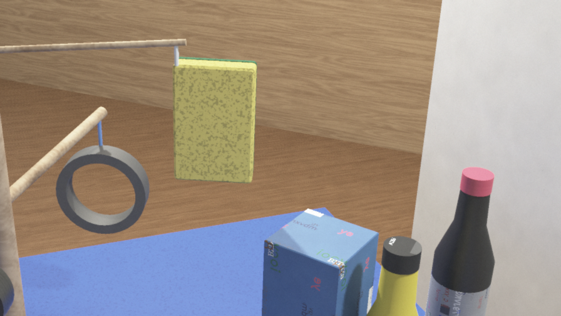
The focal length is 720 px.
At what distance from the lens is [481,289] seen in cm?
71.6

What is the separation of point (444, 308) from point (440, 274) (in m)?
0.04

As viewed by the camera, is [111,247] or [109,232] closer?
[109,232]

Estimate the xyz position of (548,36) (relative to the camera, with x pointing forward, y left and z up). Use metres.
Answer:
(0.869, -0.321, 0.145)

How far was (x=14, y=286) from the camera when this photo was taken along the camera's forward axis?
2.236 ft

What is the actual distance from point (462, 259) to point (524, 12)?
365 mm

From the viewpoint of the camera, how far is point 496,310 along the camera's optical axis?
3.375 feet

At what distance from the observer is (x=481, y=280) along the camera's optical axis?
2.333ft

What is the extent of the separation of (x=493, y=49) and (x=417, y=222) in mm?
347

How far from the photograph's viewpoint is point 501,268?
3.305 feet

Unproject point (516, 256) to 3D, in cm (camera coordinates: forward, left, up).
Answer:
(97.4, -31.7, -13.3)

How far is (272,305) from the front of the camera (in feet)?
2.01

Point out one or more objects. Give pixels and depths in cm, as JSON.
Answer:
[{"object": "bottle", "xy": [464, 252], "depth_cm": 70.4}, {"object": "sponge", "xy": [214, 119], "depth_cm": 61.0}]

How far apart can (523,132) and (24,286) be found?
657 mm

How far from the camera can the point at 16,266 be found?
0.68m

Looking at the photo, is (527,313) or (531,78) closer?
(531,78)

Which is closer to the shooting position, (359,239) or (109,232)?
(359,239)

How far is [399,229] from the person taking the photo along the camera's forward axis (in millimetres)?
2797
